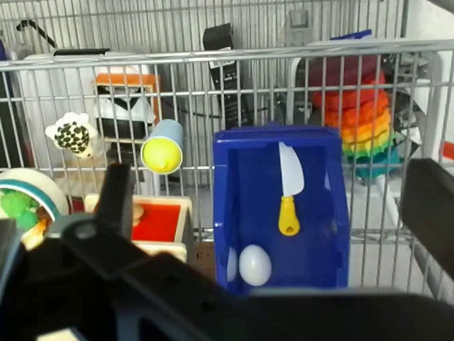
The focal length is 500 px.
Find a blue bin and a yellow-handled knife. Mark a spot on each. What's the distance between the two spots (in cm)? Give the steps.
Blue bin: at (316, 253), depth ≈ 61.2 cm
Yellow-handled knife: at (291, 178), depth ≈ 62.1 cm
Difference across the image ≈ 9.5 cm
Depth difference = 62.1 − 61.2 = 0.9 cm
Distance = √(difference across the image² + depth difference²) = √(9.5² + 0.9²) = 9.5 cm
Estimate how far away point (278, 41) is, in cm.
122.2
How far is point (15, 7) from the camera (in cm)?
132.4
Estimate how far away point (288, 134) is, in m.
0.555
